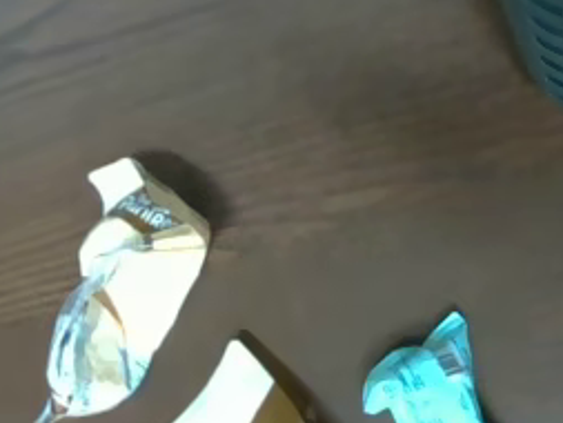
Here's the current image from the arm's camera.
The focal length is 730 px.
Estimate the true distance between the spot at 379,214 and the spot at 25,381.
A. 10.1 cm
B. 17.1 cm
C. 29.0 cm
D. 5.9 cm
C.
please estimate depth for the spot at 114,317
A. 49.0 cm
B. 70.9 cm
A.
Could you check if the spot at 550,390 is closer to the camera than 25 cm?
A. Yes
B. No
B.
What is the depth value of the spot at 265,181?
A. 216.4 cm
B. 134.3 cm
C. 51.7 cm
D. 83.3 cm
C.
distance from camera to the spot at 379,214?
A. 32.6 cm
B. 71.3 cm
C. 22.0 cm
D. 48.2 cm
D.
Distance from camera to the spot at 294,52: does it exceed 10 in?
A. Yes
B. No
A.
